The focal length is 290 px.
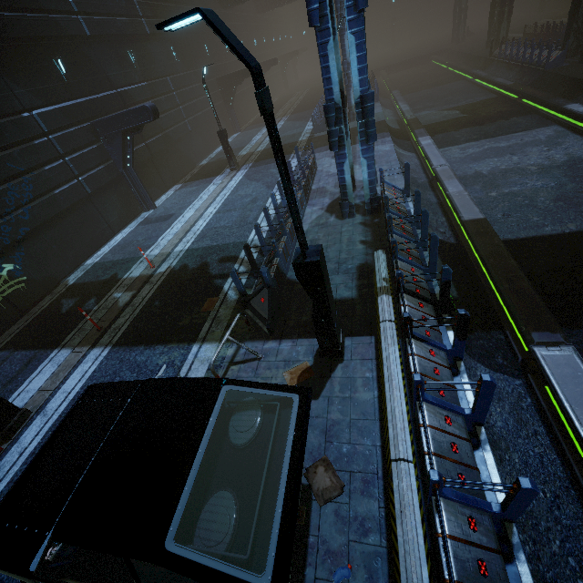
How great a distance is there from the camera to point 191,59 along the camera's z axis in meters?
24.6

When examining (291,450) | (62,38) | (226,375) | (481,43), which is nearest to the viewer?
(291,450)

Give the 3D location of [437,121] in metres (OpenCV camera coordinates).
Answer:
(10.04, -11.67, 20.02)

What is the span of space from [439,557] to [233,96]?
114ft

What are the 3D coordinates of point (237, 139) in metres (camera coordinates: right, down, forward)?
(-5.21, -14.57, 28.00)

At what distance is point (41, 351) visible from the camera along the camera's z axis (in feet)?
30.2

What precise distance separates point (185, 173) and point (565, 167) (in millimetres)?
22258

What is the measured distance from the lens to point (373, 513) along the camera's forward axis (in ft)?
13.3

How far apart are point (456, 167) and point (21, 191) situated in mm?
18932

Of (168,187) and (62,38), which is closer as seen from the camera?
(62,38)

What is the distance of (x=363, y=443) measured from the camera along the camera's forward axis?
4770mm

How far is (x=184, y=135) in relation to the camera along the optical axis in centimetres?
2242

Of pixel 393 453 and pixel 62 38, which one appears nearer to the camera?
pixel 393 453

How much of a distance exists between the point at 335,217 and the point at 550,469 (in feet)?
28.9

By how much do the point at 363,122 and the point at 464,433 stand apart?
818 cm

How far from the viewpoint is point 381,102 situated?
26.2 metres

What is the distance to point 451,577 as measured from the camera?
2646mm

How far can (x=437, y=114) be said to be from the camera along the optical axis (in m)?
21.3

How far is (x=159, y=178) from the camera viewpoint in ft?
64.3

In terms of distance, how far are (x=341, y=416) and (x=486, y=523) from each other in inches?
91.2

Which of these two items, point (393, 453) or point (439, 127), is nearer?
point (393, 453)

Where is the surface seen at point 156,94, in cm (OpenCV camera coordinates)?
(-913, -1331, 1967)

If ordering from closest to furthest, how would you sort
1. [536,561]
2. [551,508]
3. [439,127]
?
[536,561] < [551,508] < [439,127]
